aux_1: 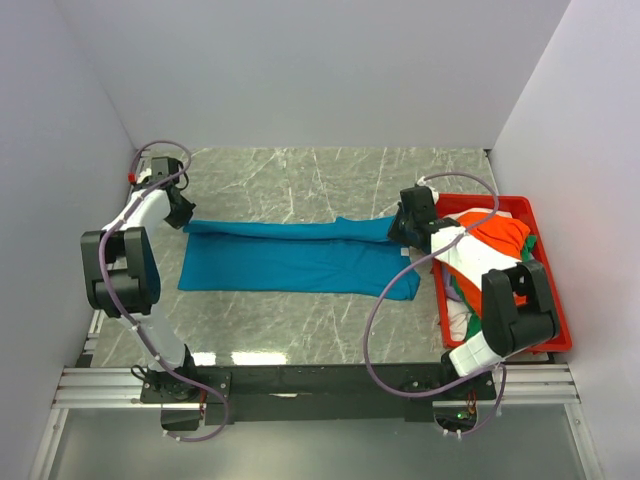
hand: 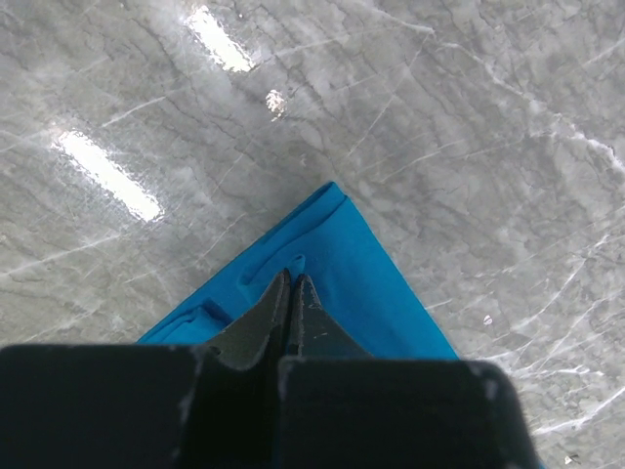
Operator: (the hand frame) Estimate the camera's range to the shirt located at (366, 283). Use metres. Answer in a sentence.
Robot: It's roughly 0.22 meters from the lens.
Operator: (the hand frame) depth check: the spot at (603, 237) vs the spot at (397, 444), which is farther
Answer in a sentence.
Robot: The spot at (603, 237) lies farther out.
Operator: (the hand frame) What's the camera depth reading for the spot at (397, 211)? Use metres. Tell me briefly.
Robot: Estimated at 0.21 meters.
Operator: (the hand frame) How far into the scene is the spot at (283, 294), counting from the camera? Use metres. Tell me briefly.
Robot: About 0.12 meters.
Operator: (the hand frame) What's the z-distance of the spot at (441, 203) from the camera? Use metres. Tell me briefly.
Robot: 0.21 meters.
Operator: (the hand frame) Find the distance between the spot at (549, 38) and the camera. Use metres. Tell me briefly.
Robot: About 0.19 meters.
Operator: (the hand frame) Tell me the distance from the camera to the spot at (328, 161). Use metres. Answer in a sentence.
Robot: It's 0.19 meters away.
